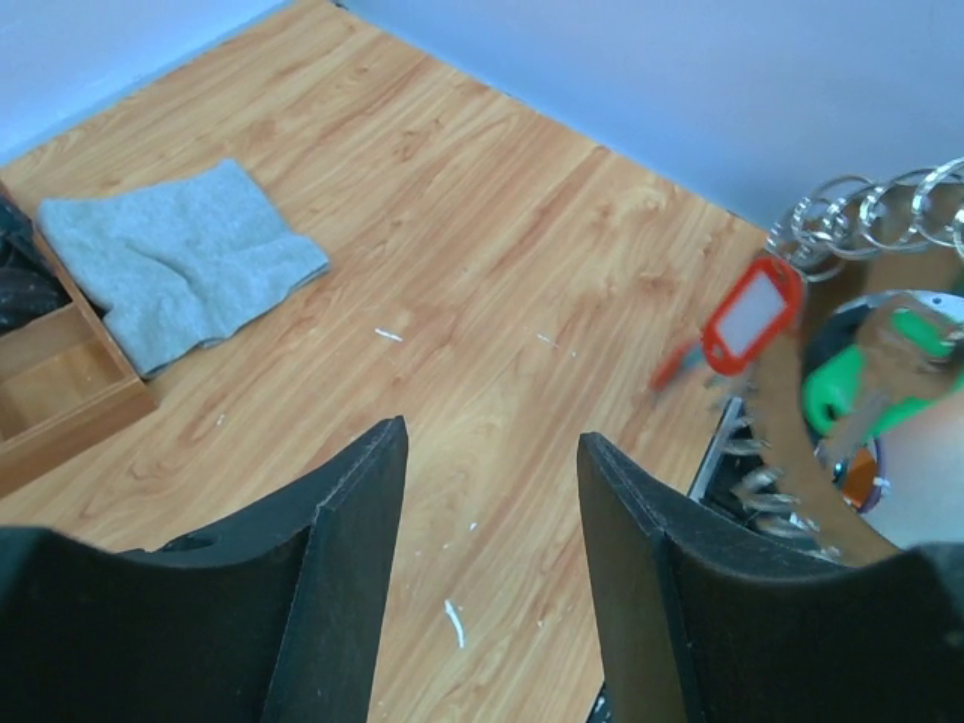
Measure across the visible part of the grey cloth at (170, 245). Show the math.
Physical span ≈ 18.1 cm
Endpoints: (91, 299), (257, 187)
Span in the image = √((257 - 91)² + (299 - 187)²) = 200 px
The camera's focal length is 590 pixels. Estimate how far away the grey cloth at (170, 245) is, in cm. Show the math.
Depth = focal length × physical span / span in the image = 590 × 18.1 / 200 = 53.4 cm
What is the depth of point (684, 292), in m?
0.615
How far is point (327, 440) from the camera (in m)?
0.475
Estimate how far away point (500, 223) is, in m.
0.624
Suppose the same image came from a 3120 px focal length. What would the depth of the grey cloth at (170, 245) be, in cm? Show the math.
Depth = focal length × physical span / span in the image = 3120 × 18.1 / 200 = 282.4 cm
